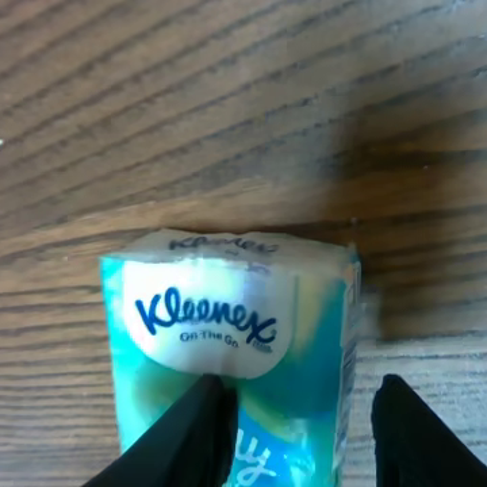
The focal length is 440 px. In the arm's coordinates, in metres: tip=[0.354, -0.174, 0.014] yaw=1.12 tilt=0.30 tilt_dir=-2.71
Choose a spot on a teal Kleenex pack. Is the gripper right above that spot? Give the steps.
Teal Kleenex pack: pixel (229, 344)
Going straight down, the gripper lands at: (286, 400)
Offset right in the image: about -0.011 m
Offset up in the image: about 0.015 m
Image right, in the arm's axes = (cos(yaw), sin(yaw)) = (cos(1.12), sin(1.12)) = (0.436, 0.900)
Image up, in the arm's axes = (-sin(yaw), cos(yaw)) = (-0.900, 0.436)
Move = offset right * image right + offset up * image up = -0.011 * (0.436, 0.900) + 0.015 * (-0.900, 0.436) = (-0.018, -0.003) m
Goal = tip + move = (0.354, -0.174) + (-0.018, -0.003) = (0.336, -0.177) m
Distance to move = sqrt((-0.018)^2 + (-0.003)^2) = 0.018 m
Lined up (within 0.02 m)? 0.018 < 0.02, so yes
